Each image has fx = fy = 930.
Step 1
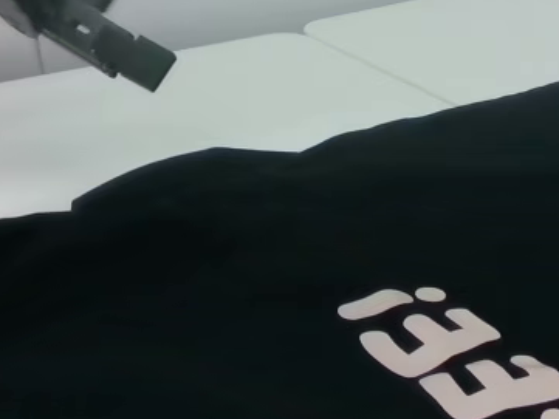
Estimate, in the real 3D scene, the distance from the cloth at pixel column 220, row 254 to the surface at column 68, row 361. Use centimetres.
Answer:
9.9
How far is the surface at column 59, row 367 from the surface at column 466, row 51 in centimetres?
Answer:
46.9
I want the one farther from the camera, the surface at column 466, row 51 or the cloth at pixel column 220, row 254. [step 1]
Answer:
surface at column 466, row 51
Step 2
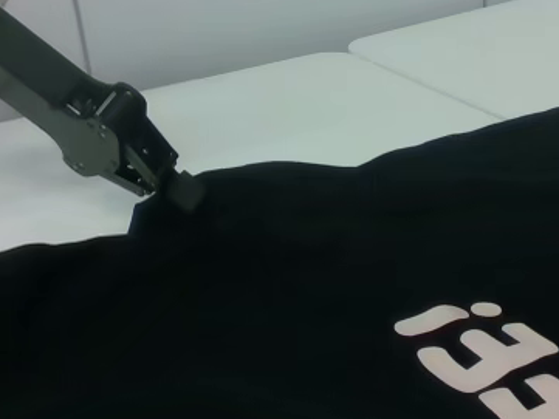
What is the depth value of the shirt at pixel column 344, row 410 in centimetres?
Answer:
37.2
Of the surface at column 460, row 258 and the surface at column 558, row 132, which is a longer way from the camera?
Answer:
surface at column 558, row 132
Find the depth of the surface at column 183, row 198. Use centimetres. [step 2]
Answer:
53.0
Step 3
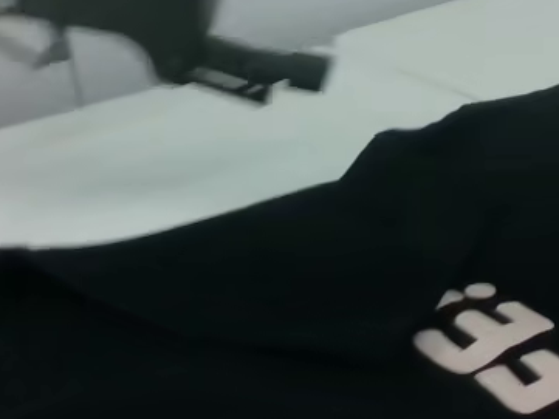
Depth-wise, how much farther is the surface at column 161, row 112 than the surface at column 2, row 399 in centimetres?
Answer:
32.4
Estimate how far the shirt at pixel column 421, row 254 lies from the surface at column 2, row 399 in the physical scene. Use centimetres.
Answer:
20.5
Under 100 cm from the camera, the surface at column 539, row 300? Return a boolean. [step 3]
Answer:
true
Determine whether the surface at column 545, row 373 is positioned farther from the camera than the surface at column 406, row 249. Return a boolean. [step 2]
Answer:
false
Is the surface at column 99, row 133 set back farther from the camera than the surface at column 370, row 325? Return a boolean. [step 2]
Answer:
true
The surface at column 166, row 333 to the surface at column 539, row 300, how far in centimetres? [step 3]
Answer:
16.8
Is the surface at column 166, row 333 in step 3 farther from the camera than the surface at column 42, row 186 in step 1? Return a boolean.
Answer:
false
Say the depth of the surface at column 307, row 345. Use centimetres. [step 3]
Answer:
41.0
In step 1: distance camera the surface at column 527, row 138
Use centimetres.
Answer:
57.4
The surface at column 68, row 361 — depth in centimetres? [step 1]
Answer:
39.4
